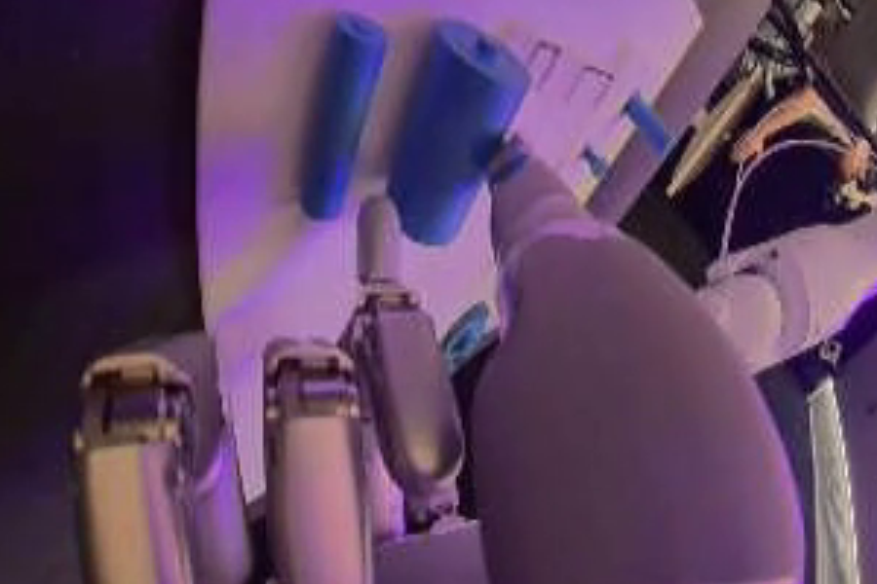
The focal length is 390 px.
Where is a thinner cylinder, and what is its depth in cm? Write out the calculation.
Location: (346, 112)
Opposite edges: (314, 216), (363, 18)
Span in pixels = sqrt((363 - 314)^2 + (216 - 18)^2) = 204 px
Actual span: about 4.8 cm
Depth = focal length * actual span / span in pixels = 390 * 4.8 / 204 = 9.2 cm
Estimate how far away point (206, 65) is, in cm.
7.2
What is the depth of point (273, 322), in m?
0.154
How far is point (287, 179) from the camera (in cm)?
11.3
